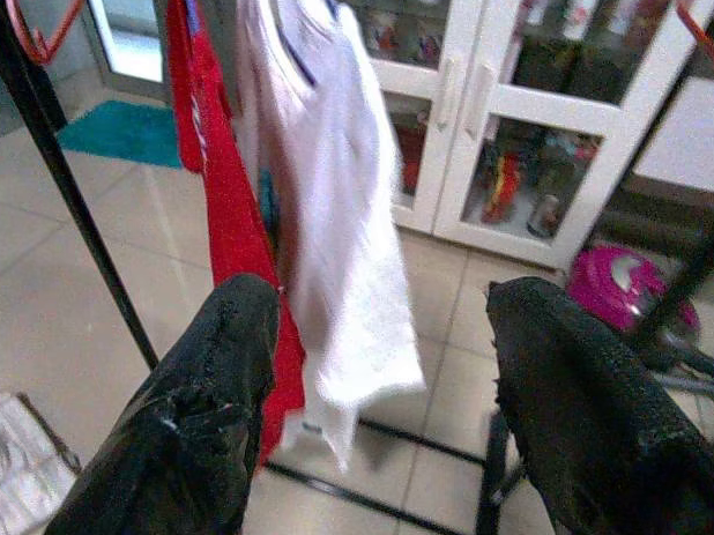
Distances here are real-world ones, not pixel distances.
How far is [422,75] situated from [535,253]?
21.24 inches

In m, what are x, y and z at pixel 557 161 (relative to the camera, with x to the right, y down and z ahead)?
(0.458, -0.243, 1.069)

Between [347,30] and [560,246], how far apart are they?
105.1 cm

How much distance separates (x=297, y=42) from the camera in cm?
30.9

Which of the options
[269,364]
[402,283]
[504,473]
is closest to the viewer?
[269,364]

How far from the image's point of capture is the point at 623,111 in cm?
90.6

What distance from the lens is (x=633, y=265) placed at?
1.025m

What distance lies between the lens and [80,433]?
90.3cm

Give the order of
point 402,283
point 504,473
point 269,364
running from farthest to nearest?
point 504,473, point 402,283, point 269,364

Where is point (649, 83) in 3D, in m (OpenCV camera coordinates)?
(0.540, -0.339, 0.862)

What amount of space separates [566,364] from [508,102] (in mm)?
1000

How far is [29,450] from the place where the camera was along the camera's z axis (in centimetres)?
85.1

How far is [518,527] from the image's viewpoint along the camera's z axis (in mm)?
847

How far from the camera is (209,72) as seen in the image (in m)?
0.302

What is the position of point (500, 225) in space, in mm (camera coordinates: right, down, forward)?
(379, -110, 1236)

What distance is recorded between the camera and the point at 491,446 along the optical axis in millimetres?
907

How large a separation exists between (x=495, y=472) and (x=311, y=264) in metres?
0.714

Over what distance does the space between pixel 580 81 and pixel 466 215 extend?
417mm

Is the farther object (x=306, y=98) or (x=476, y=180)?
(x=476, y=180)

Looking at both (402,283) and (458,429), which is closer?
(402,283)

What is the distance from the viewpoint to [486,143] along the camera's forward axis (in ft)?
3.610

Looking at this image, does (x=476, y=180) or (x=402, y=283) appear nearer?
(x=402, y=283)

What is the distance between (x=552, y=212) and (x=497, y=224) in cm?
14.3
